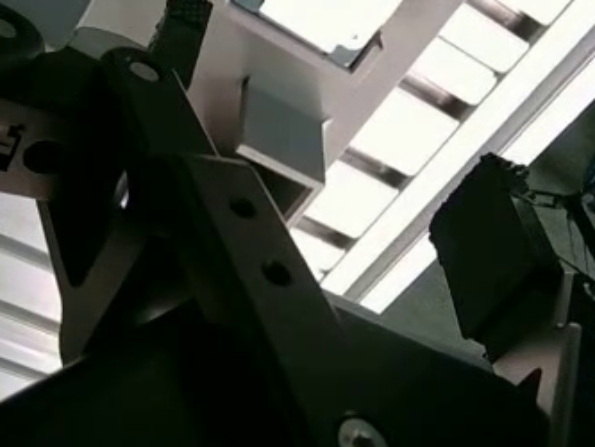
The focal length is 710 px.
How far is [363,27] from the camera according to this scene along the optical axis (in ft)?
0.740

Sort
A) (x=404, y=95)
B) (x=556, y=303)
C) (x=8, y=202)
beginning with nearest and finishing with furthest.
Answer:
(x=556, y=303) < (x=404, y=95) < (x=8, y=202)

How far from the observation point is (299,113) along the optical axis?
260 mm

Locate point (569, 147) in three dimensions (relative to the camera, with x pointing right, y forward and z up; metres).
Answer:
(0.504, 1.311, 0.142)

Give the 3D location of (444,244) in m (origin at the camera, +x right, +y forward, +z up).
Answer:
(0.030, 0.148, -0.004)

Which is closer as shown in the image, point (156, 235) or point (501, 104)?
point (156, 235)

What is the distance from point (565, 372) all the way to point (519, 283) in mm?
33

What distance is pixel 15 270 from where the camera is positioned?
1.069 ft

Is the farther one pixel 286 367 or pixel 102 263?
pixel 102 263

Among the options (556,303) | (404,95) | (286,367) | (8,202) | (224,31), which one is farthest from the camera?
(8,202)

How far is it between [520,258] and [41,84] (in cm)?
8.5

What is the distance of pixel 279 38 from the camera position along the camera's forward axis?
0.757ft

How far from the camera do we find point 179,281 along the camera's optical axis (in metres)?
0.092

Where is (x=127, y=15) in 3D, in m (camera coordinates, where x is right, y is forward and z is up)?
(-0.058, 0.238, 0.072)

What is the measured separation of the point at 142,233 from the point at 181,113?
0.063 feet

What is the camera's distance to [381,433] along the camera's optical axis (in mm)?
68

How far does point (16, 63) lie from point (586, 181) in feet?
4.561

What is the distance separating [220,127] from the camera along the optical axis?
26.9 cm

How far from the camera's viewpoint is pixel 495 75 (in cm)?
26.5

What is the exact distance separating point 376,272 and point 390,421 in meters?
0.262

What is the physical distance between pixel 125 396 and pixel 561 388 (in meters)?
0.054

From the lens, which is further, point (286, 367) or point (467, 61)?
point (467, 61)

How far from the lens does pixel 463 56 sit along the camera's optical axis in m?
0.258
